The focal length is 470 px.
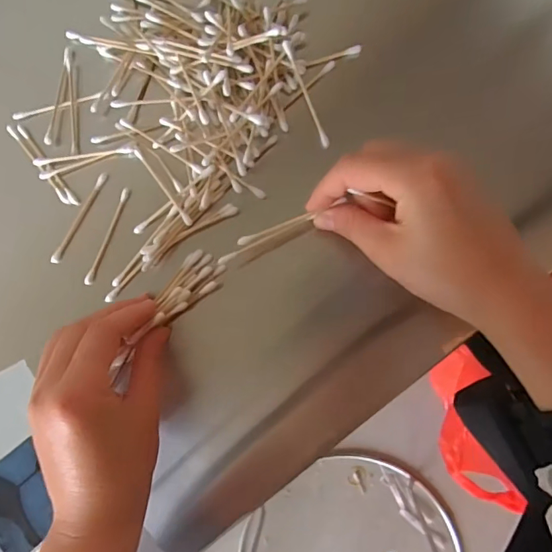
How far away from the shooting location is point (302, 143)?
20.32 inches

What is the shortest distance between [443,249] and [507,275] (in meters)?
0.032

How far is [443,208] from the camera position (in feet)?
0.734

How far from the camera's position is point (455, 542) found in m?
0.721

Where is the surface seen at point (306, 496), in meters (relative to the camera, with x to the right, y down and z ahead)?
(0.050, 0.360, 0.765)

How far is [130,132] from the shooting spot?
0.327m

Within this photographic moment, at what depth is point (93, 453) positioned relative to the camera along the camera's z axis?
247 mm

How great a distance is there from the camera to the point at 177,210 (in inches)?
12.41

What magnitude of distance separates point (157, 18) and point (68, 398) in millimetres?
249

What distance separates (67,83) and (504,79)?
365mm

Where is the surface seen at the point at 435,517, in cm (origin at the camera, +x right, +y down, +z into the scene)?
(24.8, 37.8, 72.9)

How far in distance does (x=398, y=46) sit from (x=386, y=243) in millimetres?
298

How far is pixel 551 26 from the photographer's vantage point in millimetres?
378

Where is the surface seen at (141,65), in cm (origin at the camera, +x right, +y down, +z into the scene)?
(-9.5, -14.8, 32.8)

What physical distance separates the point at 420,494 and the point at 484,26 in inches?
25.56

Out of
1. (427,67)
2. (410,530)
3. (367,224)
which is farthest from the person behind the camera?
(410,530)

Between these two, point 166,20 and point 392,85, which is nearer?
point 166,20

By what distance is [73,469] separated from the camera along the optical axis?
0.250 meters

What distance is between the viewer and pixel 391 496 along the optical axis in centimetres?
74.3

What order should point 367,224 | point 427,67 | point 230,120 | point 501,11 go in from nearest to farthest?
1. point 367,224
2. point 230,120
3. point 501,11
4. point 427,67

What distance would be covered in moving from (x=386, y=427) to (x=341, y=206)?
1.999 ft

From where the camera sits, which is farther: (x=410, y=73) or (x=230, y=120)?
(x=410, y=73)
